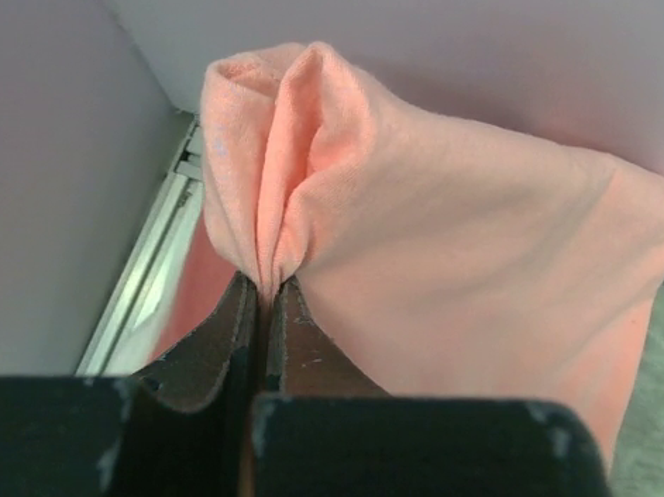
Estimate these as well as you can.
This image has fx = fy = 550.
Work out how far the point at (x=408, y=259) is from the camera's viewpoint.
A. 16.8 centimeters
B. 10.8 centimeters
A. 16.8 centimeters
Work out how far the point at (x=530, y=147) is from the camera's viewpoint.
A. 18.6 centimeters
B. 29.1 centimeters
A. 18.6 centimeters
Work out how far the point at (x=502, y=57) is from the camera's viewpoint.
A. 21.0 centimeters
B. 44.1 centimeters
A. 21.0 centimeters
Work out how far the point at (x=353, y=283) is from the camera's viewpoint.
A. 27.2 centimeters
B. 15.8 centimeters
B. 15.8 centimeters
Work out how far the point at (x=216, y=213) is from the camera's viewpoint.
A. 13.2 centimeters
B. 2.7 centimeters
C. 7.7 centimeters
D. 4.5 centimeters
A. 13.2 centimeters
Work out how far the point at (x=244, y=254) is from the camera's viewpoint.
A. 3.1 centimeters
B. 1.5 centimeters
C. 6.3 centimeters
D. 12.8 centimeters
D. 12.8 centimeters
